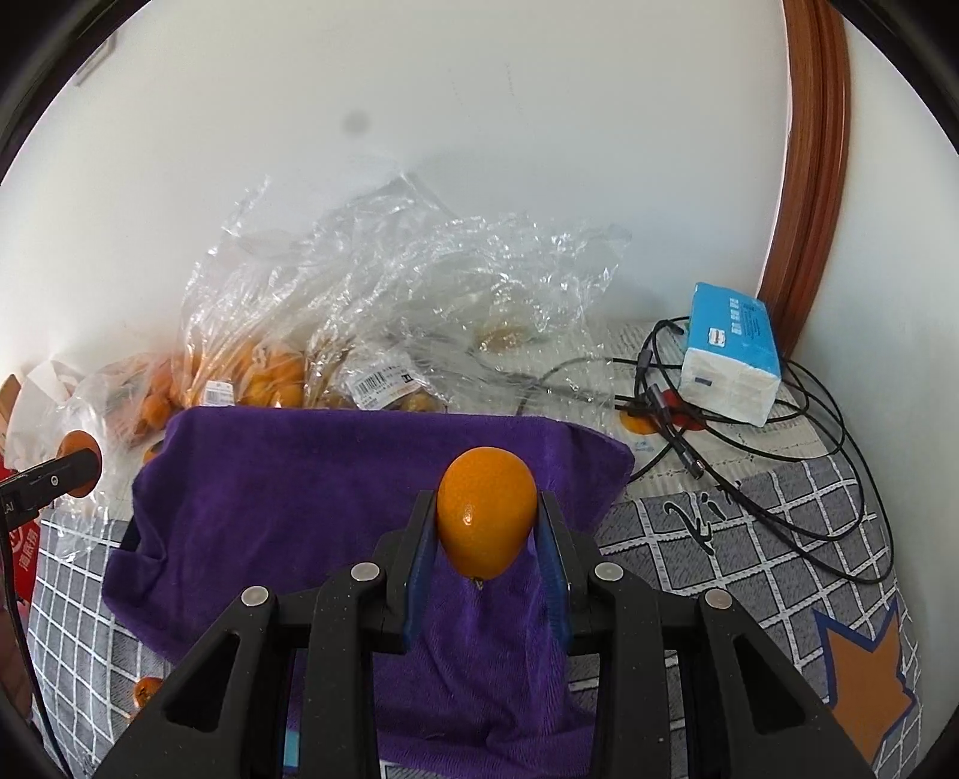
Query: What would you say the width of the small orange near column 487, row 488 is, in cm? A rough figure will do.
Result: 3 cm
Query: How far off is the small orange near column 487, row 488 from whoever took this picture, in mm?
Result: Close to 108 mm.
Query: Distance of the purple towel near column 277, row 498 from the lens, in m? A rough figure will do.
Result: Its depth is about 0.24 m.
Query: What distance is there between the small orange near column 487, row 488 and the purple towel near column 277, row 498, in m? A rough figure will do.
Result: 0.21 m
